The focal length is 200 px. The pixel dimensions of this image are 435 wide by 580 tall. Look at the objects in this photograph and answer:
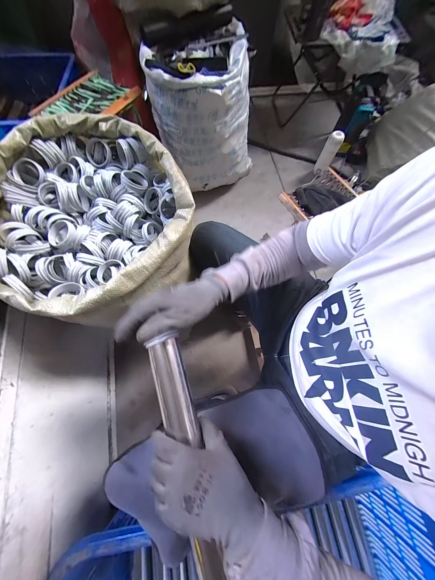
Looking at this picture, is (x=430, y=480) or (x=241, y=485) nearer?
(x=430, y=480)

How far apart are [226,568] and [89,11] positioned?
1552 millimetres

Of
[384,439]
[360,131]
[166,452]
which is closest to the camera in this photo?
[384,439]

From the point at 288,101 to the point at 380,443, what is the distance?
1.783 meters

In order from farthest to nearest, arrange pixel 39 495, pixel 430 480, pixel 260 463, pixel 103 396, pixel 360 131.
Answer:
1. pixel 360 131
2. pixel 103 396
3. pixel 39 495
4. pixel 260 463
5. pixel 430 480

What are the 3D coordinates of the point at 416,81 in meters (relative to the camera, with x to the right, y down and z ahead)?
(1.197, -1.255, 1.177)

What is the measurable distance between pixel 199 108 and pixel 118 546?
117.4cm

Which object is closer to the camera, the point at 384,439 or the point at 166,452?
the point at 384,439

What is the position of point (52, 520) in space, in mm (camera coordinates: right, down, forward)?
(-340, 476, 404)

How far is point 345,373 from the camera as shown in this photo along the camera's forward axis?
28.7 cm

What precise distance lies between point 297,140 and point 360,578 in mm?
1566

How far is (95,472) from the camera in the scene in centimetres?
56.2

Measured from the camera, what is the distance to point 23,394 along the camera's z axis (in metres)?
0.400

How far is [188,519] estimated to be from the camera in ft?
0.759

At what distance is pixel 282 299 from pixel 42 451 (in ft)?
2.047

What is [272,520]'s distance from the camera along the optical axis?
0.758ft

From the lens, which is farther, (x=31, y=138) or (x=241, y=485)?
(x=31, y=138)

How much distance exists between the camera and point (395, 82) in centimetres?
118.7

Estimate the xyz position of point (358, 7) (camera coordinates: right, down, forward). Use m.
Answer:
(0.603, -1.206, 0.834)

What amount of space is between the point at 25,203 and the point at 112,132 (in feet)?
0.797

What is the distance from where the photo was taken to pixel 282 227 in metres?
1.038

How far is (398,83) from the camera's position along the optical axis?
3.901 feet

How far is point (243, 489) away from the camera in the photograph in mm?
242
